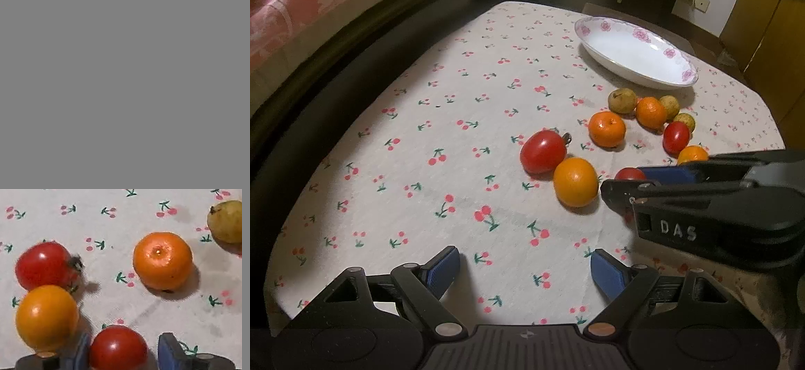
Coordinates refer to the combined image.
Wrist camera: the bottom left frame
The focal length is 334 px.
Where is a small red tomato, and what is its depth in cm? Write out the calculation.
Position in the image: (118, 353)
Edge pixels: (93, 340), (141, 368)
Apparent span = sqrt((141 - 93)**2 + (368 - 340)**2) = 56 px
Real span ~ 2.4 cm
Depth = focal length * real span / apparent span = 334 * 2.4 / 56 = 14.3 cm
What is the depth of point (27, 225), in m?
0.239
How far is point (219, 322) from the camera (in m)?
0.178
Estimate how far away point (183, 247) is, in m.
0.184
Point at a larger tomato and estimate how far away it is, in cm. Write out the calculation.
Position in the image: (43, 265)
Edge pixels: (15, 265), (82, 266)
Apparent span = sqrt((82 - 15)**2 + (266 - 265)**2) = 67 px
Real span ~ 4.0 cm
Depth = focal length * real span / apparent span = 334 * 4.0 / 67 = 19.9 cm
